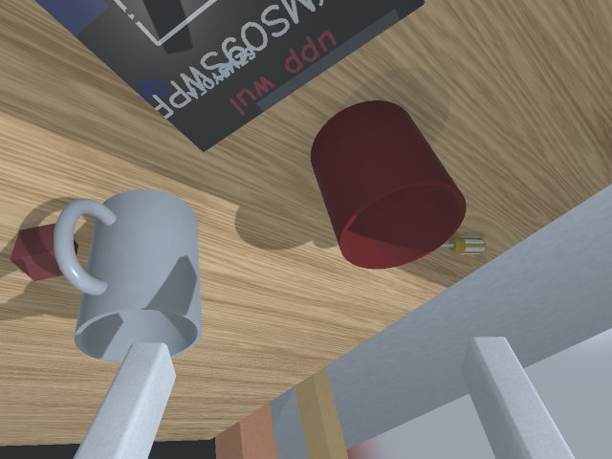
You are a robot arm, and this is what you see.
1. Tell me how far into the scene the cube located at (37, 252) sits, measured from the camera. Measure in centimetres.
Close to 28 cm.
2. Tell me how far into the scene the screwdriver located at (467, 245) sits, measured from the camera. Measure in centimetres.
Close to 42 cm.
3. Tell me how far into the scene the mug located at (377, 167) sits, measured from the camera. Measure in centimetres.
Close to 23 cm.
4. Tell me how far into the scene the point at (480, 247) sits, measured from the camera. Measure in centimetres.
Close to 43 cm.
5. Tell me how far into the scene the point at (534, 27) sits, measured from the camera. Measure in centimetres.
Close to 26 cm.
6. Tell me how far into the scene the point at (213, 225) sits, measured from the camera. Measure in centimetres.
Close to 34 cm.
